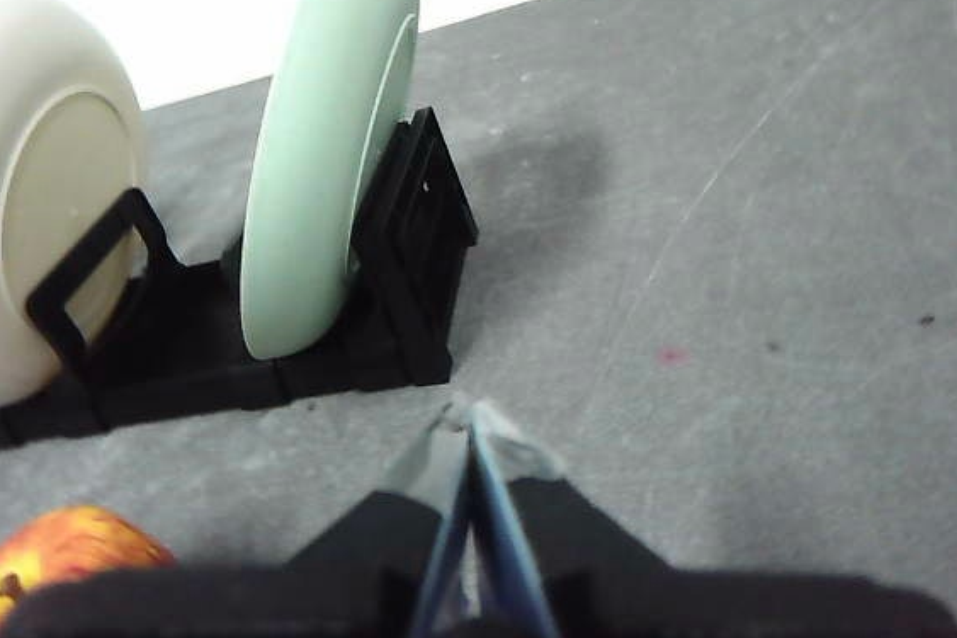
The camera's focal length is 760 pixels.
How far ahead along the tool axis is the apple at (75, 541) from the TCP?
Approx. 6.5 centimetres.
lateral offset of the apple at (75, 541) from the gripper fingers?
Left: 11.5 centimetres.
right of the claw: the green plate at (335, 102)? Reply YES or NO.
NO.
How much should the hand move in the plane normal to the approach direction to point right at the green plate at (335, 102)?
Left: 4.4 centimetres, up: 3.3 centimetres.
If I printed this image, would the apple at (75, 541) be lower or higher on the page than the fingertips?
Lower.
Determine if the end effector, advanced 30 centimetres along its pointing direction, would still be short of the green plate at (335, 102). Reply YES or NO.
NO.
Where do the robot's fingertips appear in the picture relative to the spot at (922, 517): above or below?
Above.
